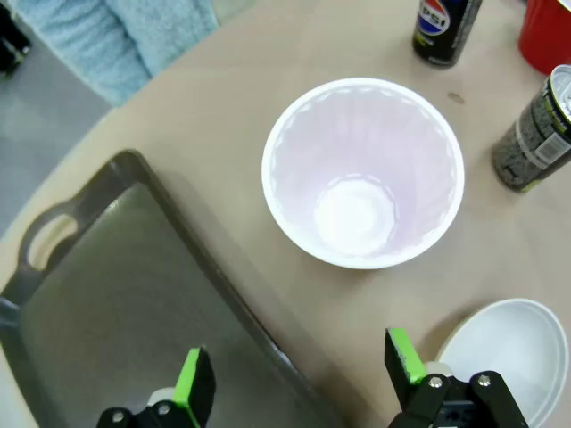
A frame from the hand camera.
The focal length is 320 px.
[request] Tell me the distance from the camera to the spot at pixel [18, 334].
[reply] 0.244 meters
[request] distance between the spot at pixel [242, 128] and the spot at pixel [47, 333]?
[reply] 0.268 meters
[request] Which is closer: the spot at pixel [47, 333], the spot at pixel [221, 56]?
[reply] The spot at pixel [47, 333]
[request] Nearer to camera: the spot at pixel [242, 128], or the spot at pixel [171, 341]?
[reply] The spot at pixel [171, 341]
